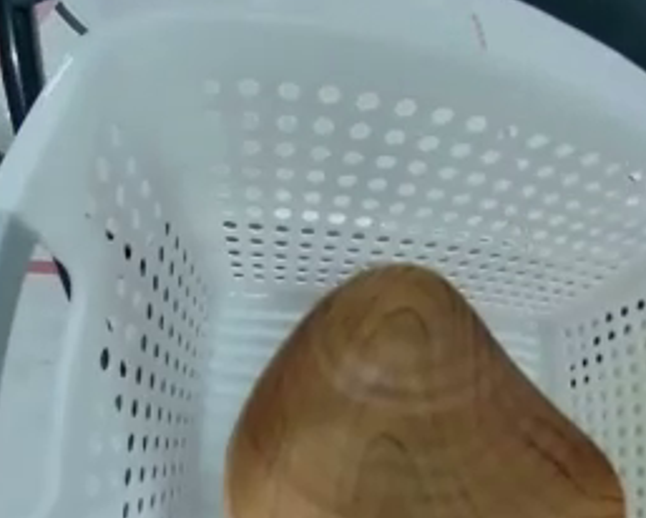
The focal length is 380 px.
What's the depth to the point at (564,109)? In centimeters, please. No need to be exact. 14 cm.
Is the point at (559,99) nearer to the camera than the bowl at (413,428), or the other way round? The point at (559,99).
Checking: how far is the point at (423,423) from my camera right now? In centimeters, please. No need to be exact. 25 cm.
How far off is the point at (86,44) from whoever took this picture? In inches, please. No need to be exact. 4 in.
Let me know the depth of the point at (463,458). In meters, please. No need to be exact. 0.24 m.
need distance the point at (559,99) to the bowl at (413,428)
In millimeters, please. 223 mm.
